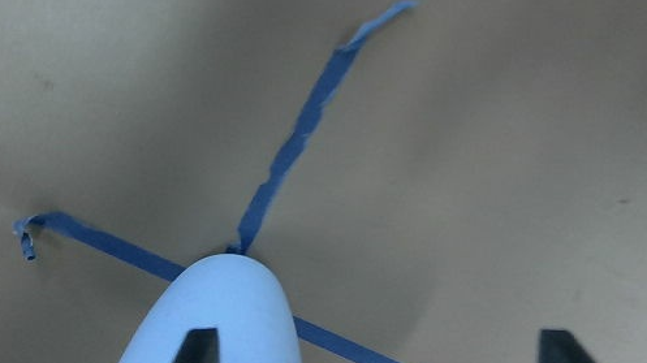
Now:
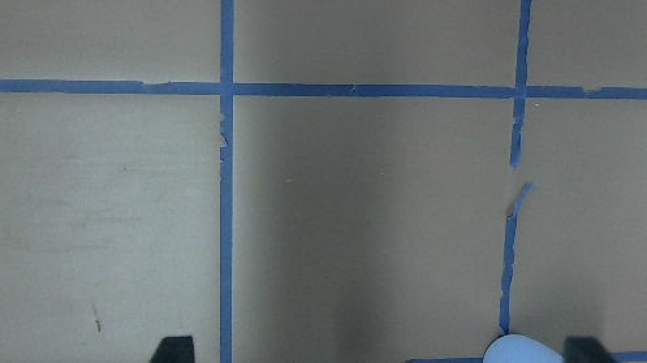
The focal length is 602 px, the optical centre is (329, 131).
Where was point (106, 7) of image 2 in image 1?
out of view
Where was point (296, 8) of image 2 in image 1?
out of view
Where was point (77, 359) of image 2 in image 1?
out of view
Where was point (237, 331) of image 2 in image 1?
out of view
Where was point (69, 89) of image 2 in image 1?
out of view
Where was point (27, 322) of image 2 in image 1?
out of view
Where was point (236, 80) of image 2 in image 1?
out of view
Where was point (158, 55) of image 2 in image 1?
out of view
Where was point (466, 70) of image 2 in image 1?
out of view
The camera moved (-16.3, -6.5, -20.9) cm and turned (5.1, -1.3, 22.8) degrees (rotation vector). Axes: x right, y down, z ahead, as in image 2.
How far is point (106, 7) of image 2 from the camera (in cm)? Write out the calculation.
In image 1: out of view, so can't triangulate
Depth by eye ≈ 46.0 cm
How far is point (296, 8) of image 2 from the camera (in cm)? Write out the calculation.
In image 1: out of view, so can't triangulate
Depth by eye ≈ 47.5 cm
